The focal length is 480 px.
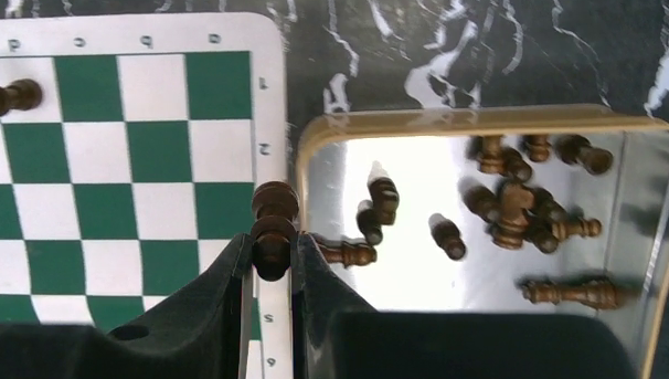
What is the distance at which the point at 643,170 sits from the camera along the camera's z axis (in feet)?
0.870

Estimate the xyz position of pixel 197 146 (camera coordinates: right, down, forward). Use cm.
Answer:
(-8.0, -2.5, 27.1)

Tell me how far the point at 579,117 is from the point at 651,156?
4.8cm

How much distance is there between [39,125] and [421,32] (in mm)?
222

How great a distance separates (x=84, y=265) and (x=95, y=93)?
11.0cm

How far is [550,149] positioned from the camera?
0.869ft

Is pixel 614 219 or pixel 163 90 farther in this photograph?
pixel 614 219

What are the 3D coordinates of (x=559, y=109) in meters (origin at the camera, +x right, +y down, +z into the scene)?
(0.123, -0.044, 0.272)

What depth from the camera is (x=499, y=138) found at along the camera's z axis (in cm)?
25.7

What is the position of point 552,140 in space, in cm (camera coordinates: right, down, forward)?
(12.1, -2.7, 27.7)

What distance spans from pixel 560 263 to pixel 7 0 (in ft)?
1.153

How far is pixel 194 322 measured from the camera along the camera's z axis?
7.8cm

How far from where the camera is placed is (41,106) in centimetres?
26.0

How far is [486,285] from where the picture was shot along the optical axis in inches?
12.02

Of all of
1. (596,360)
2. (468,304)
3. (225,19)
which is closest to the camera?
(596,360)

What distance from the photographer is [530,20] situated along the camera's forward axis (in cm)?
26.0

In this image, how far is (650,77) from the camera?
27.2 cm

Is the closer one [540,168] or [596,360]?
[596,360]

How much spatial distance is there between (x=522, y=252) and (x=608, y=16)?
0.138 m

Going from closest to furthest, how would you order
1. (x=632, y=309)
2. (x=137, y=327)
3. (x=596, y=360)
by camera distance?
(x=596, y=360)
(x=137, y=327)
(x=632, y=309)

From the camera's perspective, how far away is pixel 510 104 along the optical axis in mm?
273

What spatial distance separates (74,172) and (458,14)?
0.235 m

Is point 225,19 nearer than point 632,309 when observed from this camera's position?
Yes
